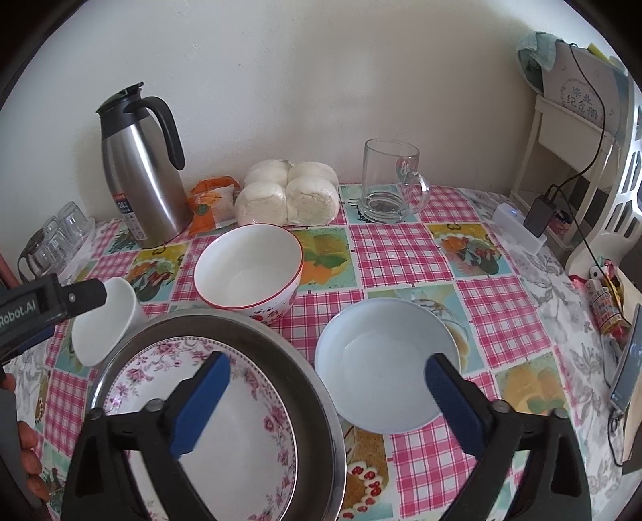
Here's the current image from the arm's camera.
* **distance the table at x=405, y=257 to the pale blue bowl at x=380, y=369 (millimeters):** 166
* **point-to-point distance the red-rimmed bowl at x=249, y=269–the floral plate at x=249, y=441 (millimeters):** 199
* **the table at x=405, y=257 range from camera (millimeters):** 309
* **the pale blue bowl at x=380, y=369 depth (from camera) (millimeters):** 196
* **the floral plate at x=249, y=441 depth value (millimeters):** 154
* **closer one (the red-rimmed bowl at x=249, y=269, pixel x=409, y=479):** pixel x=409, y=479
